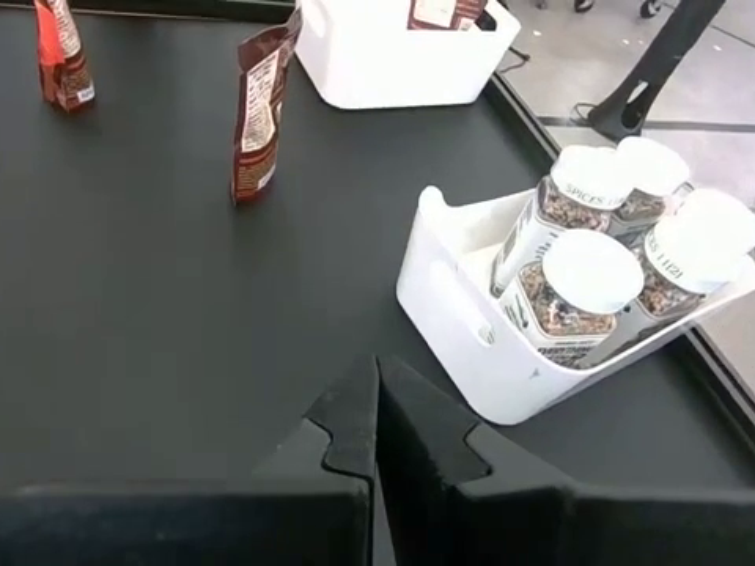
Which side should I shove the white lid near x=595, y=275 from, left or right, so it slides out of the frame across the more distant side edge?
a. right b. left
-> a. right
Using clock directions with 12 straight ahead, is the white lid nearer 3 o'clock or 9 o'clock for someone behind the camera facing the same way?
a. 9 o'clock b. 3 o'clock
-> b. 3 o'clock
